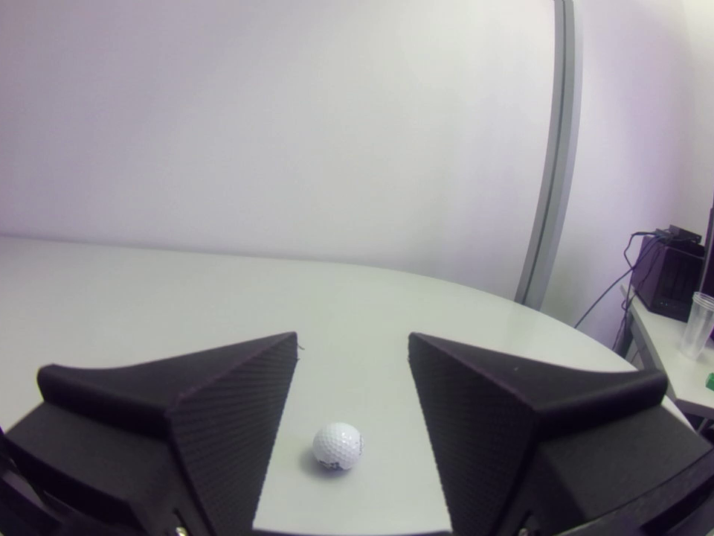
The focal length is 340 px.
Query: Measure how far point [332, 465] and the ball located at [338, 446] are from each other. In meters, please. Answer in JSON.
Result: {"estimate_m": 0.019}
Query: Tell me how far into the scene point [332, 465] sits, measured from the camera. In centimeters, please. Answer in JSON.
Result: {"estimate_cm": 24.3}
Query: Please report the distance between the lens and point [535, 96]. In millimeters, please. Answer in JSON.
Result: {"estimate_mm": 776}
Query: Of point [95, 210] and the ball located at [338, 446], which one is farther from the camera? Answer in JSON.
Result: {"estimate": "point [95, 210]"}
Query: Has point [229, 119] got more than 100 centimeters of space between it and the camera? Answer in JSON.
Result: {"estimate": false}
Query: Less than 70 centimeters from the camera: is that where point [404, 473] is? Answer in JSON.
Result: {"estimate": true}
